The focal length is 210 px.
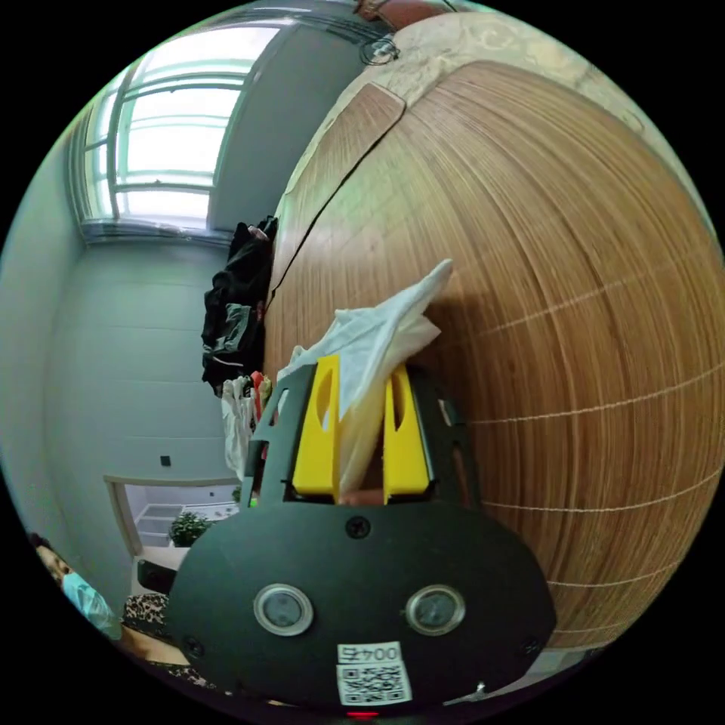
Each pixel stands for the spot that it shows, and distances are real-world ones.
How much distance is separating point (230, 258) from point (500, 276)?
1.536 m

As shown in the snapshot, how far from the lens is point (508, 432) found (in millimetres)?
146

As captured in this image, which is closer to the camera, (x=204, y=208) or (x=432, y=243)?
(x=432, y=243)

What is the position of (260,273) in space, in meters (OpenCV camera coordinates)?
(-0.599, -0.536, 1.058)

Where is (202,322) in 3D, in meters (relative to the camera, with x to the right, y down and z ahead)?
(-1.974, -0.535, 2.069)

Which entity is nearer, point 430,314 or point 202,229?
point 430,314

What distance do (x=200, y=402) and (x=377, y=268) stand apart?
2.568 meters

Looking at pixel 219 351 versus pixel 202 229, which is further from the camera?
pixel 202 229

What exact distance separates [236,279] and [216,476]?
2.165 meters

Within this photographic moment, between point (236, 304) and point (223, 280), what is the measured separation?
0.719ft

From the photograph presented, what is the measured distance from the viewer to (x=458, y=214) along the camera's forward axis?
0.185m

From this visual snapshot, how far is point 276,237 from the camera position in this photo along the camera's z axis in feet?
3.509

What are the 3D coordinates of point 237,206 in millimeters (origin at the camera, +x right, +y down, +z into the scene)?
(-1500, -1874, 1776)

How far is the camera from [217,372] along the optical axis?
47.59 inches

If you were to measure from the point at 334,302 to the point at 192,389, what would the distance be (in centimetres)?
246.2

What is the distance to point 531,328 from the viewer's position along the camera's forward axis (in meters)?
0.135

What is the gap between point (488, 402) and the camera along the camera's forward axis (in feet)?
0.539

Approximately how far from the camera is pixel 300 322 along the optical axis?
1.851 feet

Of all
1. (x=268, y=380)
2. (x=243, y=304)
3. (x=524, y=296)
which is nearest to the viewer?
(x=524, y=296)

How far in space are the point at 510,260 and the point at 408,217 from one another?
0.553ft

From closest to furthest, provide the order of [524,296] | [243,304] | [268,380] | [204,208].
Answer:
[524,296]
[268,380]
[243,304]
[204,208]

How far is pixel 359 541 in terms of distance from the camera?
0.135 feet

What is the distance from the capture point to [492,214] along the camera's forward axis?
0.153m
